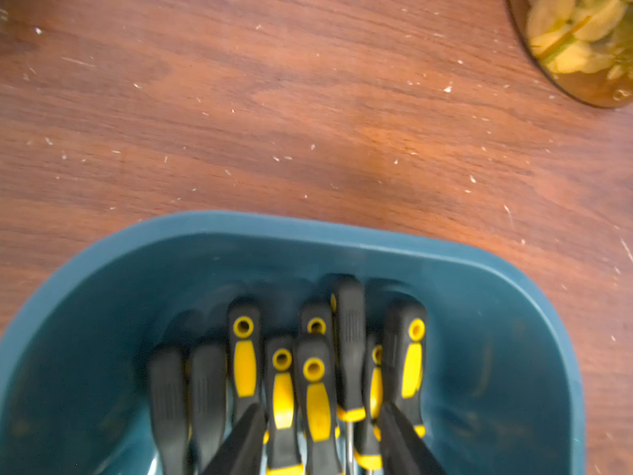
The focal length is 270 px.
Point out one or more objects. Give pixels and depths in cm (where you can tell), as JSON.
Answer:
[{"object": "file tools", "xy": [317, 396], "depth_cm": 10.6}, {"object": "storage box", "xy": [309, 220]}]

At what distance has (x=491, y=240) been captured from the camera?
16.3 cm

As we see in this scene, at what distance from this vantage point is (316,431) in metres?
0.104

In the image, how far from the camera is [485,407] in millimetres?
109

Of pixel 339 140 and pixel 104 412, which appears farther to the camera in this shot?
pixel 339 140

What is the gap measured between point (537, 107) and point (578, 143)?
0.038m

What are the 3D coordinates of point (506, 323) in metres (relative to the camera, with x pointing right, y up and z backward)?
(0.070, -0.030, -0.096)

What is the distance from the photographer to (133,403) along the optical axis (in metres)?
0.106

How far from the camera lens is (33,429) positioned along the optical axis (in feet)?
0.214

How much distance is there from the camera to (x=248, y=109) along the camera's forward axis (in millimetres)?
144

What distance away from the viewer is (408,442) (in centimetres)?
7.0

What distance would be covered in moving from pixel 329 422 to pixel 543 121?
0.217 m

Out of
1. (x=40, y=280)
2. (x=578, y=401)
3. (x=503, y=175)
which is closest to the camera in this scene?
(x=578, y=401)

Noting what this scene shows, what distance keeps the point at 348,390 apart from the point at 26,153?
173 mm

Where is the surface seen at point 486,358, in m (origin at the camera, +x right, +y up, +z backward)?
(0.072, -0.048, -0.108)

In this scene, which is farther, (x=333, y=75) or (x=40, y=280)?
(x=333, y=75)

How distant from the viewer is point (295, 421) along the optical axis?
0.108 meters

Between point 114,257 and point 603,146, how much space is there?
0.284 m
